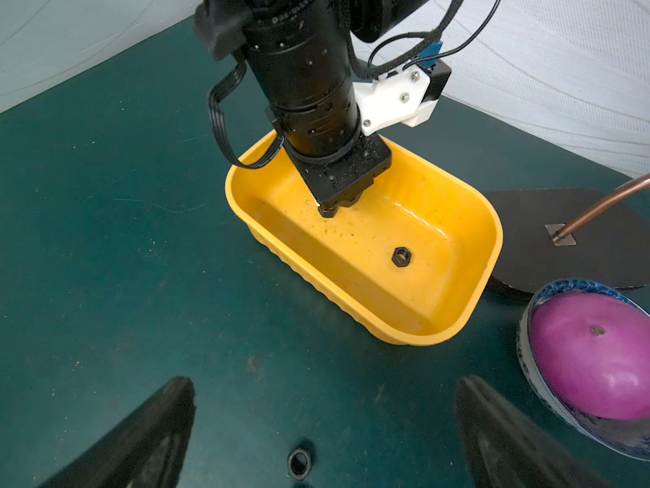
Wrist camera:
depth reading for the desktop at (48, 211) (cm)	31.3
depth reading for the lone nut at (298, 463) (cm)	21.7
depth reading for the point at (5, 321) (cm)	25.3
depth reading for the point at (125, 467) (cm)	6.7
